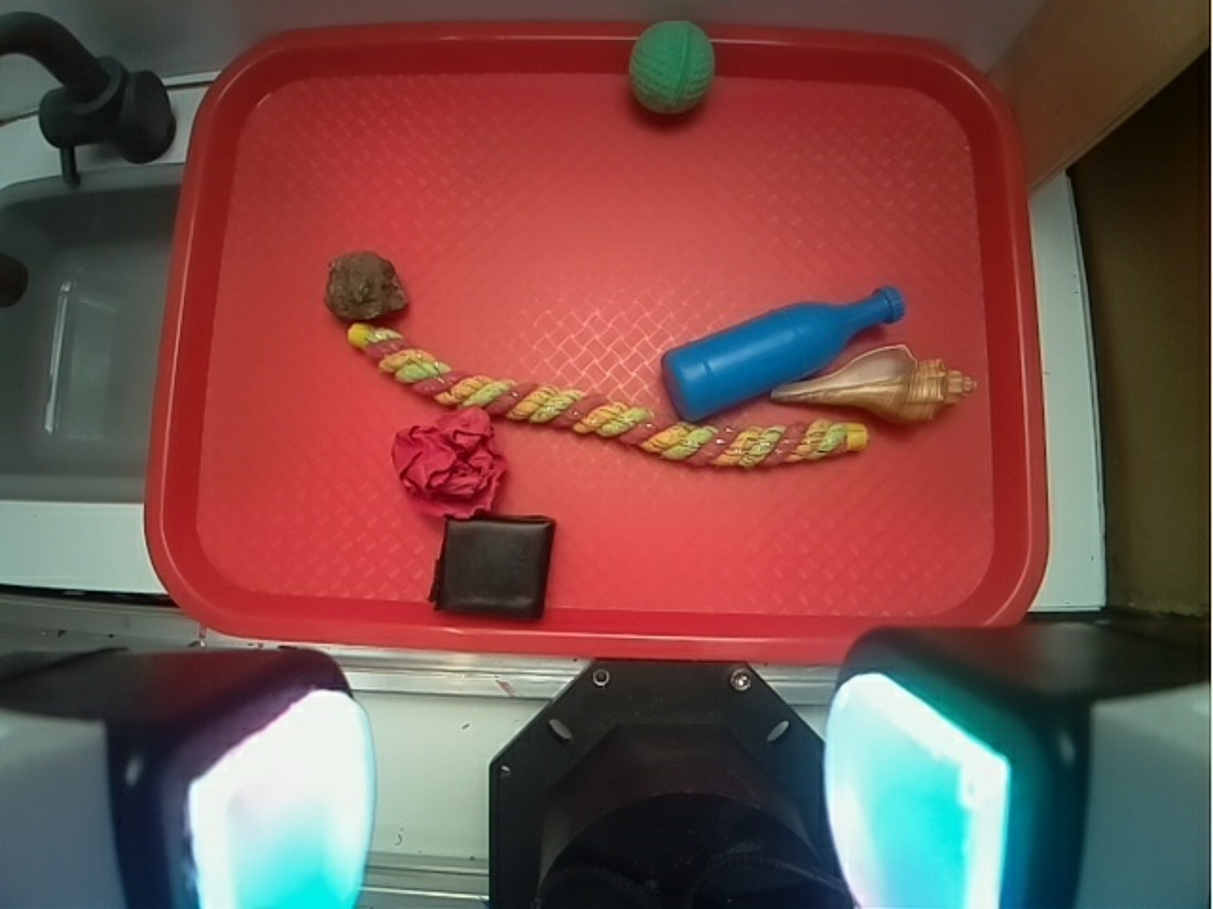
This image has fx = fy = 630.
Going from the bottom of the image toward the top, which do you get to later: the green ball or the brown rock?
the green ball
Using screen coordinates where y increases downward, is the dy needed to move a cursor from the green ball to the black block seen at (495, 565) negative or positive?
positive
To decrease the gap between the black block seen at (495, 565) and the shell by moving only the black block seen at (495, 565), do I sweep it left or right in the image?
right
